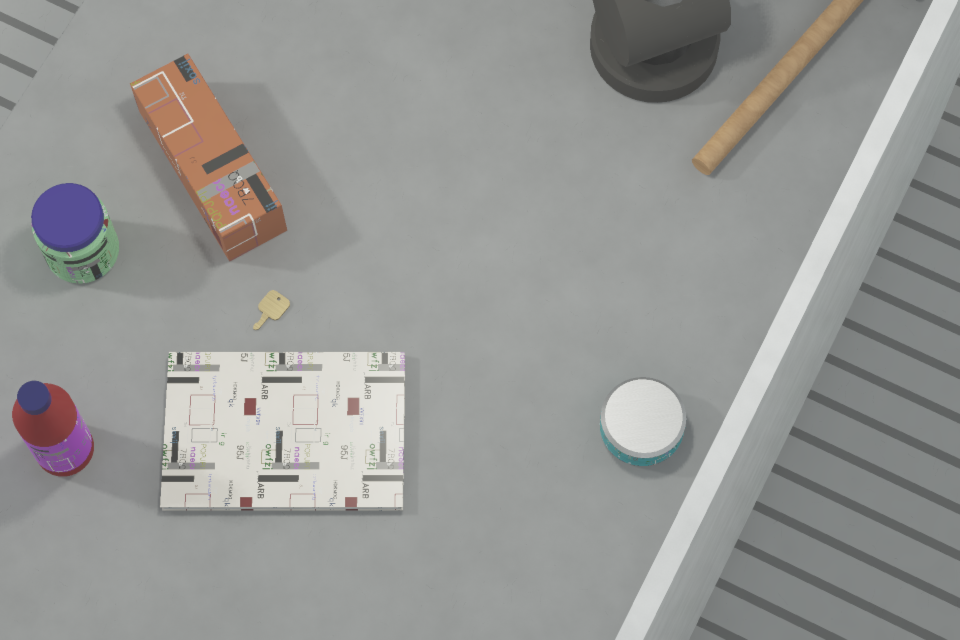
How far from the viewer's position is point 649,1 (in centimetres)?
223.6

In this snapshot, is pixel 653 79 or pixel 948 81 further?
pixel 948 81

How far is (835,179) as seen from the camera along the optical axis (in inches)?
91.59

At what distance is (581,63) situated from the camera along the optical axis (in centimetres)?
237.9

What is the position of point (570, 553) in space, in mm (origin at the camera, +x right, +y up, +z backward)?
(89, -230, -2183)

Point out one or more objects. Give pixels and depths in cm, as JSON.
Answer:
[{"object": "jar", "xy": [74, 233], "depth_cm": 221.0}, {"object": "can", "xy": [642, 421], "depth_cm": 219.5}]

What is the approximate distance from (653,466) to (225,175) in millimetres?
526

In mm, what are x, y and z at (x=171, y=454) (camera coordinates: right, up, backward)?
(-308, -134, -2211)

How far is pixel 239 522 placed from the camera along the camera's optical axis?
86.51 inches

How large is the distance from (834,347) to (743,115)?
2.675 feet

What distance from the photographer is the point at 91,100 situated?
93.26 inches

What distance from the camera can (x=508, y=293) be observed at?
228.3 centimetres

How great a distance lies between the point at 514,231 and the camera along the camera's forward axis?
7.574ft

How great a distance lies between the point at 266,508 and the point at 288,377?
136 millimetres

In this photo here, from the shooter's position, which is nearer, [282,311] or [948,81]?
[282,311]

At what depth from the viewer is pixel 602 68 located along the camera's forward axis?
7.706 ft

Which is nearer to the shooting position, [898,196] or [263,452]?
[263,452]

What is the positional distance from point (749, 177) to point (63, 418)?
755 millimetres
